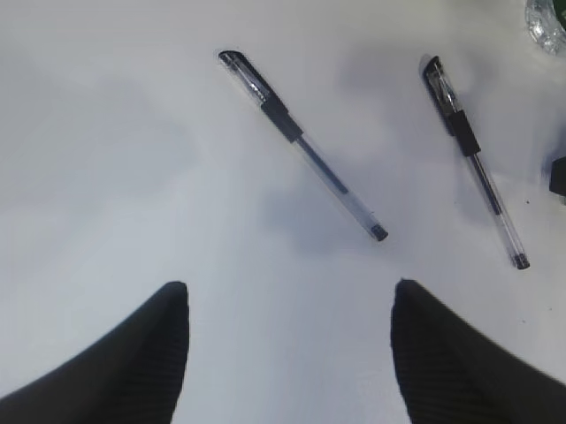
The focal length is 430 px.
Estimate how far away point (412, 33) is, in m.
0.289
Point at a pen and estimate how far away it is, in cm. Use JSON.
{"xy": [270, 103], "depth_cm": 26.3}
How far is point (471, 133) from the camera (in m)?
0.284
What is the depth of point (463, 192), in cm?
28.9
